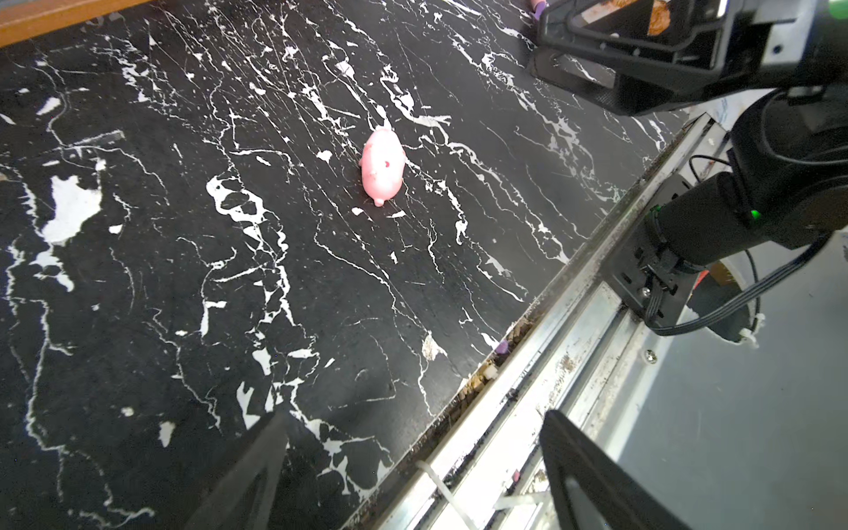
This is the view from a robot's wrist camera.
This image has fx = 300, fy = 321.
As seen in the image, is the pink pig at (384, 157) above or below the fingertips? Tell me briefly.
The pink pig at (384, 157) appears above the fingertips in the image.
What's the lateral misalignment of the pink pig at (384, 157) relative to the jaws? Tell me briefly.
Approximately 2.1 cm to the left.
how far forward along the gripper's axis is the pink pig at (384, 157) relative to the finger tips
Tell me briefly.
15.3 cm from the fingertips.
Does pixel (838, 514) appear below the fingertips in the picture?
Yes.
